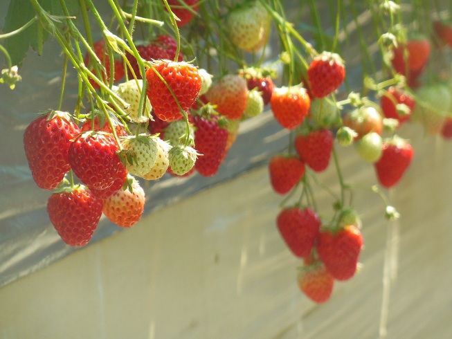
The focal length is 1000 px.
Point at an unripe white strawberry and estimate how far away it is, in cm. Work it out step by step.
Location: (125, 205)
Endpoints: (113, 221), (139, 182)
Size in pixels = √((139 - 113)² + (221 - 182)²) = 47 px
True size ≈ 2.9 cm
Distance = focal length × true size / size in pixels = 1000 × 2.9 / 47 = 61.7 cm
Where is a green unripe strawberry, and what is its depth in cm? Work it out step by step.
Location: (133, 99)
Endpoints: (125, 82), (143, 122)
Size in pixels = √((143 - 125)² + (122 - 82)²) = 44 px
True size ≈ 2.5 cm
Distance = focal length × true size / size in pixels = 1000 × 2.5 / 44 = 56.8 cm
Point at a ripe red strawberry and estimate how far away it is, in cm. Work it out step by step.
Location: (49, 147)
Endpoints: (43, 188), (55, 111)
Size in pixels = √((55 - 43)² + (188 - 111)²) = 78 px
True size ≈ 4.3 cm
Distance = focal length × true size / size in pixels = 1000 × 4.3 / 78 = 55.1 cm
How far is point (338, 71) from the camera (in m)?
0.710
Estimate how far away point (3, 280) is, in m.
0.716
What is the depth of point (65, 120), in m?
0.552
